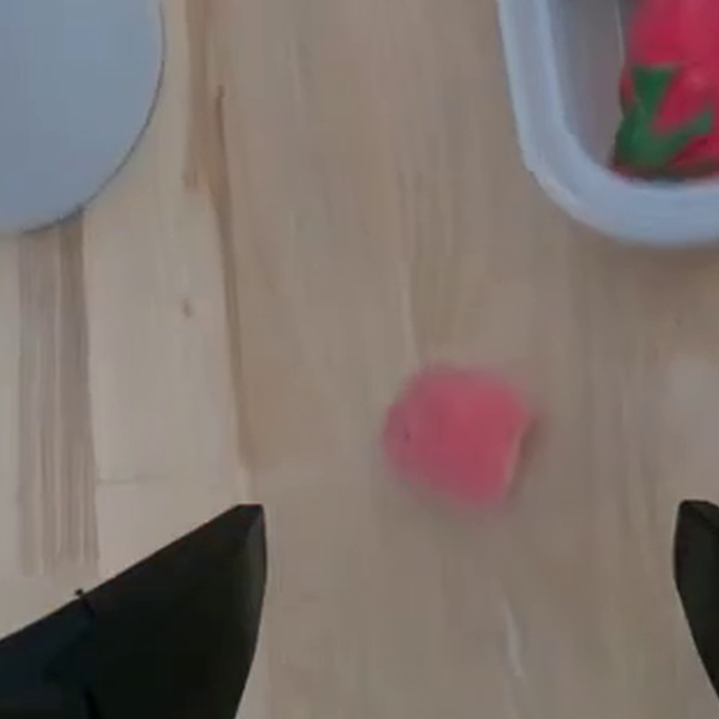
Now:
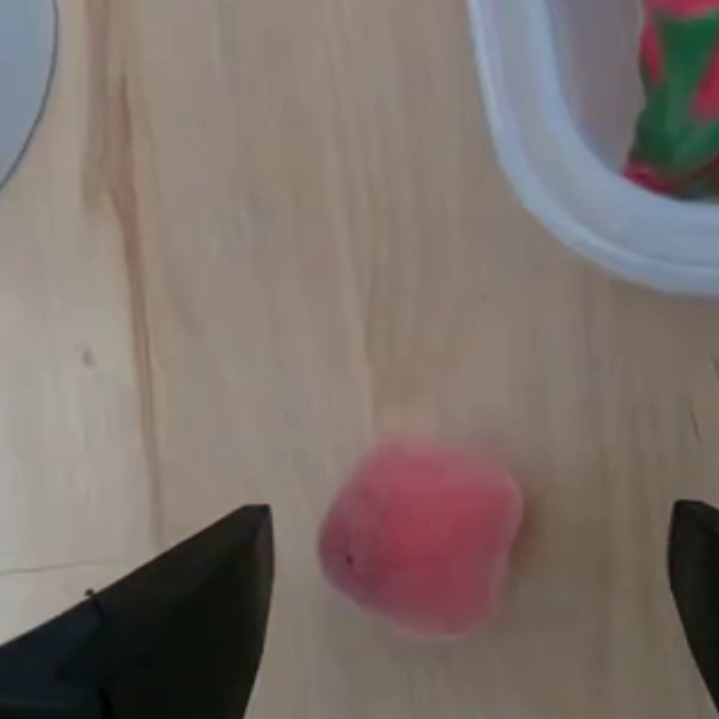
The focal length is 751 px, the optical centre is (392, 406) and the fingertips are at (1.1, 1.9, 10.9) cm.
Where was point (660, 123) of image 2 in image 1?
[631, 136]
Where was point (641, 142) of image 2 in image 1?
[619, 147]
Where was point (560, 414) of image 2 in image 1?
[559, 352]
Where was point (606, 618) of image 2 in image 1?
[592, 503]
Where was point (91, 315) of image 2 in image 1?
[190, 276]
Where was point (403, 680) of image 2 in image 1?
[439, 538]
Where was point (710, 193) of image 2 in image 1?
[668, 180]
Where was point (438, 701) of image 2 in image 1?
[465, 554]
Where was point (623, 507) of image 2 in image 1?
[604, 422]
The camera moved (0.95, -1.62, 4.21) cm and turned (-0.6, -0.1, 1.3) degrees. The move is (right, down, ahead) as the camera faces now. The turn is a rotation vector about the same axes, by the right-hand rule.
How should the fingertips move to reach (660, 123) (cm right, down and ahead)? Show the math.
Same point in image 1: (631, 136)
Lens distortion: small
Corrected for the turn = (631, 136) rotated by (0.6, 0.1, -1.3) degrees = (627, 122)
Disparity in x = 627 − 660 = -33 px
Pixels from centre = 627 − 392 = 235 px
Depth = (focal length × move right − pixels from centre × move ahead) / disparity = (751 × 0.95 − 235 × 4.21) / (-33) = (713.45 − 989.35) / (-33) = -275.9 / (-33) = 8.4 cm
Right of the camera = (x − centre x) × depth / focal length = (660 − 392) × 8.4 / 751 = 3.0 cm
Down from the camera = (y − centre y) × depth / focal length = (123 − 406) × 8.4 / 751 = -3.2 cm
From the fingertips = (right, down, depth) − fingertips = (3.0, -3.2, 8.4) − (1.1, 1.9, 10.9) = (1.9, -5.1, -2.5) cm
Between the fingers? no
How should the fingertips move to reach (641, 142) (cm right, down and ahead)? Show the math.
Same point in image 1: (619, 147)
Lens distortion: small
Corrected for the turn = (619, 147) rotated by (0.6, 0.1, -1.3) degrees = (615, 133)
Disparity in x = 615 − 641 = -26 px
Pixels from centre = 615 − 392 = 223 px
Depth = (focal length × move right − pixels from centre × move ahead) / disparity = (751 × 0.95 − 223 × 4.21) / (-26) = (713.45 − 938.83) / (-26) = -225.38 / (-26) = 8.7 cm
Right of the camera = (x − centre x) × depth / focal length = (641 − 392) × 8.7 / 751 = 2.9 cm
Down from the camera = (y − centre y) × depth / focal length = (142 − 406) × 8.7 / 751 = -3.1 cm
From the fingertips = (right, down, depth) − fingertips = (2.9, -3.1, 8.7) − (1.1, 1.9, 10.9) = (1.8, -5.0, -2.2) cm
Between the fingers? no
